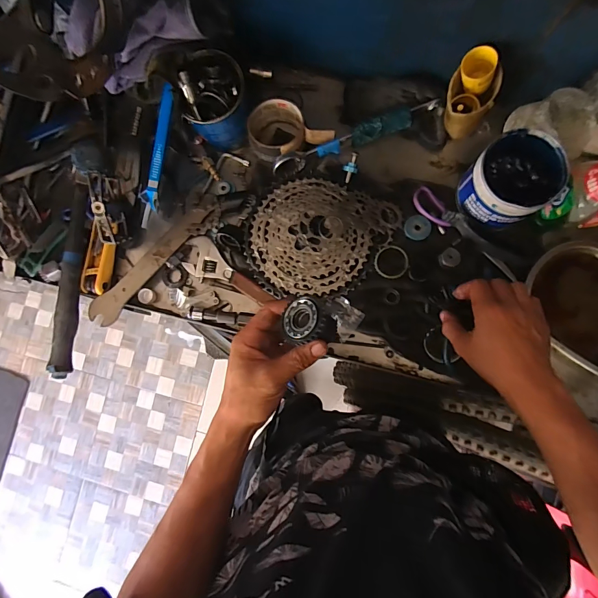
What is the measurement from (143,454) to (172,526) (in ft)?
4.004

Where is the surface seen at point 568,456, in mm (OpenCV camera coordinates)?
(260, 152, 349)

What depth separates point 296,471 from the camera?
0.400 meters

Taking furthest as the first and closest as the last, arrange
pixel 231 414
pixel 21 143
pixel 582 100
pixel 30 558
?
pixel 30 558 → pixel 21 143 → pixel 582 100 → pixel 231 414

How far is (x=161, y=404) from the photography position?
56.09 inches

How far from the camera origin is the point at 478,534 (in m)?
0.298

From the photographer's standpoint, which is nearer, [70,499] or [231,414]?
[231,414]

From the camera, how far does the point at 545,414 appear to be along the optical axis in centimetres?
36.3

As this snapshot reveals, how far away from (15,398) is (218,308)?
1513 millimetres

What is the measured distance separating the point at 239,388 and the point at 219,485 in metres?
0.103

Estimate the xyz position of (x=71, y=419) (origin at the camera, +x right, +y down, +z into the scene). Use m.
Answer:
(-0.907, 0.480, 1.444)

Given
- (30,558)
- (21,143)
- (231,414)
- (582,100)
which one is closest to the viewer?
(231,414)

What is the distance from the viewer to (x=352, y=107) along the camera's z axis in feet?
1.804

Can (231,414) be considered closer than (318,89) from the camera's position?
Yes

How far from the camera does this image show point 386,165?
554mm

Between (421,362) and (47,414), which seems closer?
(421,362)

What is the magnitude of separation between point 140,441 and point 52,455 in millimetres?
370

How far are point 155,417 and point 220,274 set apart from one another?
109.4 centimetres

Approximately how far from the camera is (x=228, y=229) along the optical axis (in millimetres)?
539

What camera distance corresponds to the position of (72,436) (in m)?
1.434

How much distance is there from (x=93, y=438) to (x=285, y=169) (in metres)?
1.396

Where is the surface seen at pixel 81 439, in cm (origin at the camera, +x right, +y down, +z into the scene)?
(-86.1, 55.6, 143.2)

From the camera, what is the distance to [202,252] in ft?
1.820
